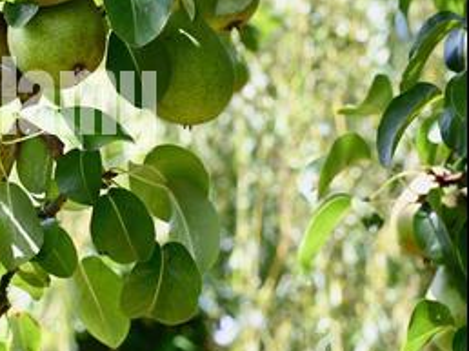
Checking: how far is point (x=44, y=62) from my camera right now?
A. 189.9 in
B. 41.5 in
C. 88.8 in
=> B
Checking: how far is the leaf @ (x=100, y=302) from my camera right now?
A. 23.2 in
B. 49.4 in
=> B
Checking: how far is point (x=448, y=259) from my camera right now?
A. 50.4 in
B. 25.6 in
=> A
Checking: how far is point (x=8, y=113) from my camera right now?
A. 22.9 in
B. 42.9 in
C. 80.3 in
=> B
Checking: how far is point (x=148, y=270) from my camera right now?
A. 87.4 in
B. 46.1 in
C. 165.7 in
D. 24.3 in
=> B
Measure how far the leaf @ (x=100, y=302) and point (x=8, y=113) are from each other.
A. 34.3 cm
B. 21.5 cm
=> B
